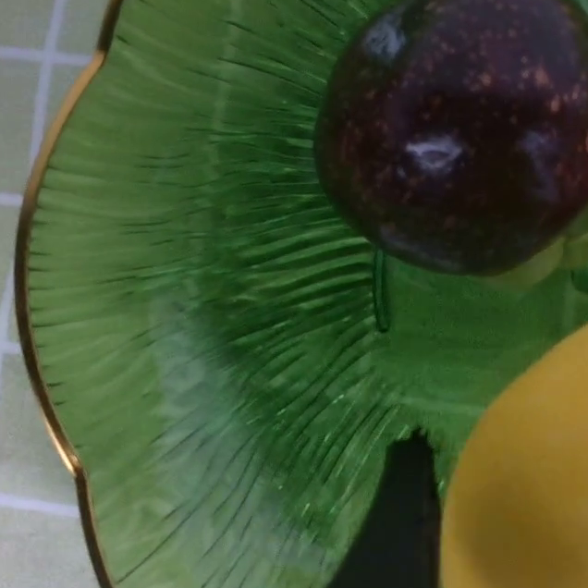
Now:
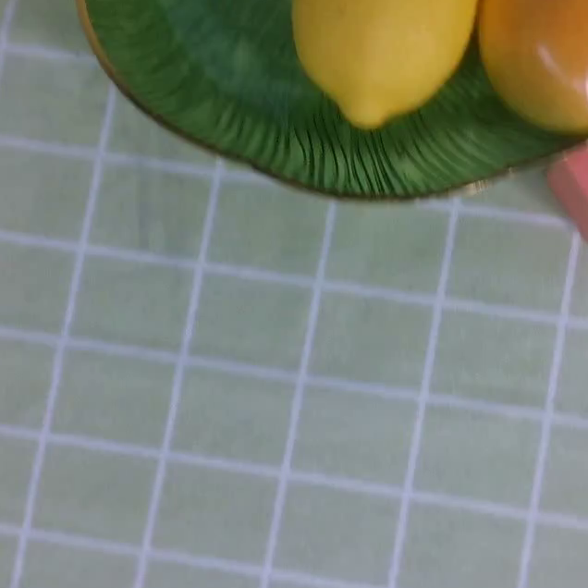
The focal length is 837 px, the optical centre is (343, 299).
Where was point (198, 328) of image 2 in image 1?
out of view
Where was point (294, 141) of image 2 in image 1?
out of view
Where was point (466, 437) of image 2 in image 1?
out of view
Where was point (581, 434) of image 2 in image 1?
out of view
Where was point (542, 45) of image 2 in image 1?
out of view
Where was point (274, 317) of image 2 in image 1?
out of view
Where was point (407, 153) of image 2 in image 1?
out of view
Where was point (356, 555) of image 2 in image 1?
out of view
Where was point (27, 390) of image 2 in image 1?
out of view
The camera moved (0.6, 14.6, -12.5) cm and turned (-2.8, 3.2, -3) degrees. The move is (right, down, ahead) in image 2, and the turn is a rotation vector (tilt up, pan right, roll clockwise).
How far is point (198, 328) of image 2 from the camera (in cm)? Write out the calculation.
Match in image 1: out of view, so can't triangulate
Estimated depth ≈ 34.7 cm
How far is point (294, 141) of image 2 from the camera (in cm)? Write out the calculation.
Match in image 1: out of view, so can't triangulate
Estimated depth ≈ 32.9 cm
